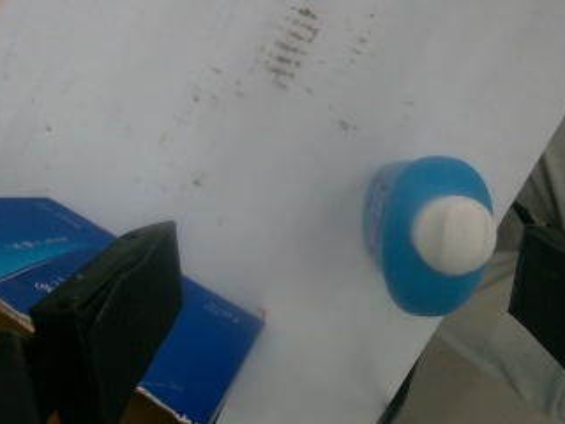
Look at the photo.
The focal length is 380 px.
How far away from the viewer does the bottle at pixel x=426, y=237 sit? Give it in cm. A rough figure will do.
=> 16 cm.
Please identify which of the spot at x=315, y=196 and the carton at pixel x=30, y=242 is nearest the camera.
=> The carton at pixel x=30, y=242.
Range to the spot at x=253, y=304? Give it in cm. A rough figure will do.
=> 36 cm.
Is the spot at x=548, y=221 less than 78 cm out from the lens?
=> Yep.
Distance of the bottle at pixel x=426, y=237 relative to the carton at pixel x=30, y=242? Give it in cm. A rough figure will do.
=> 28 cm.
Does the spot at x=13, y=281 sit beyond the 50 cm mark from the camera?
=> Nope.
